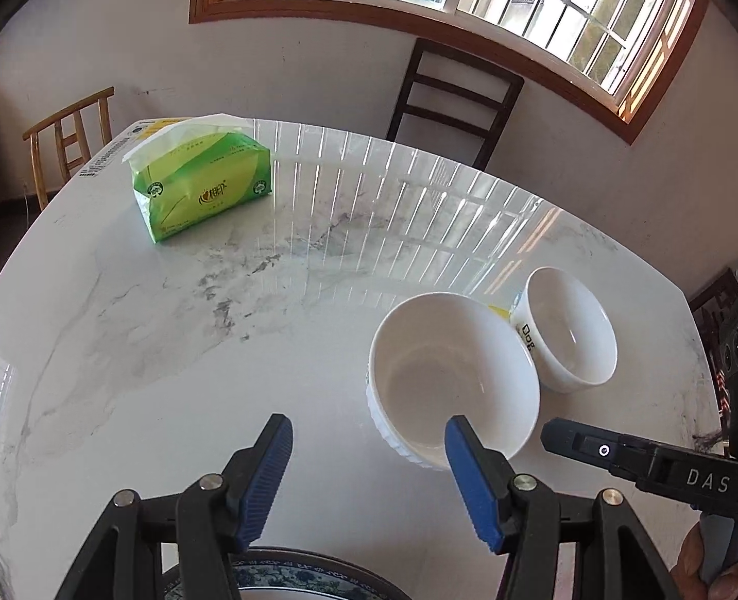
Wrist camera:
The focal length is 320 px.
In the real scene, pixel <435, 109> and pixel <508, 115> are separated by 23.1 cm, point to point.
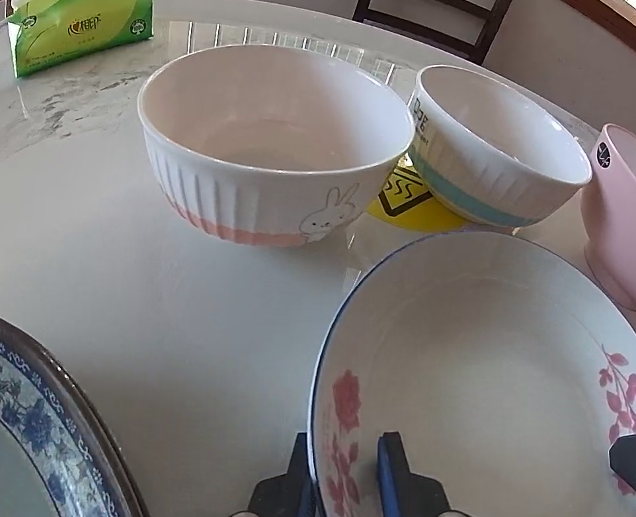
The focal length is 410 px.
In the real scene, pixel <272, 486> and pixel <260, 254> are separated by 11.4 cm, point to point.
